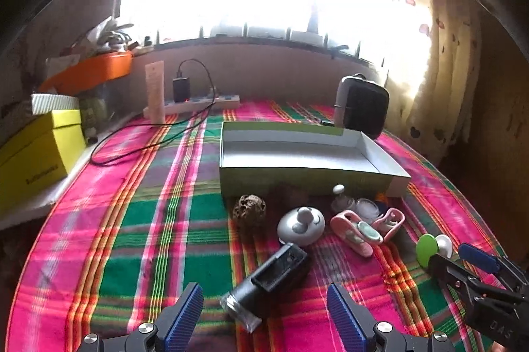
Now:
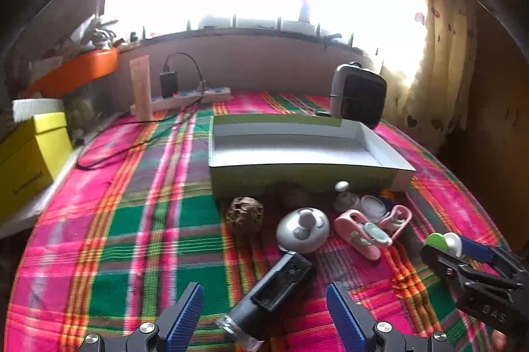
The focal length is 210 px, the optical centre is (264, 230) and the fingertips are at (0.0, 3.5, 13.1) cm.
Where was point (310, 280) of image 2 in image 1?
[305, 268]
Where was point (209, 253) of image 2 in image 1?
[216, 244]
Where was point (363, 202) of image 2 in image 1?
[358, 204]
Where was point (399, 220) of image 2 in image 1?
[393, 221]
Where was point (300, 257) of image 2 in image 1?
[297, 247]
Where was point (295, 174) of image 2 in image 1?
[297, 177]
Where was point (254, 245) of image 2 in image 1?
[257, 238]
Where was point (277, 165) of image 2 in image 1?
[281, 169]
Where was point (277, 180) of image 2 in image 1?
[281, 182]
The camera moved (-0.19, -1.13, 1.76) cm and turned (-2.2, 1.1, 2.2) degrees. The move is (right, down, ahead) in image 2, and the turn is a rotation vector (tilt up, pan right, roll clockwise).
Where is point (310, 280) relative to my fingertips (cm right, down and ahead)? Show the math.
Match in image 1: (305, 268)
Lens distortion: small
Without the rotation = (305, 268) rotated by (2.2, -1.1, -2.2) degrees = (302, 258)
Parallax in y = 258 - 280 = -22 px
Pixels from centre = 258 - 230 = 28 px
Depth = (focal length * move down - pixels from centre * move ahead) / parallax = (210 * (-1.13) - 28 * 1.76) / (-22) = (-237.3 - 49.28) / (-22) = -286.58 / (-22) = 13.0 cm
Right of the camera = (x - centre x) * depth / focal length = (310 - 264) * 13.0 / 210 = 2.8 cm
Down from the camera = (y - centre y) * depth / focal length = (280 - 230) * 13.0 / 210 = 3.1 cm
Offset = (right, down, depth) - fingertips = (2.8, 3.1, 13.0) - (0.0, 3.5, 13.1) = (2.8, -0.4, -0.1) cm
If I closed now, would that point be between the fingertips? maybe
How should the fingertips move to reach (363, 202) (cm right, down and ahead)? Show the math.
Match in image 1: (358, 204)
Lens distortion: too large to triangulate
Estimated depth ≈ 17.8 cm
Right of the camera ≈ 9.1 cm
Down from the camera ≈ -2.6 cm
Offset = (right, down, depth) - fingertips = (9.1, -2.6, 17.8) - (0.0, 3.5, 13.1) = (9.1, -6.1, 4.7) cm
If I closed now, would that point be between the fingertips? no
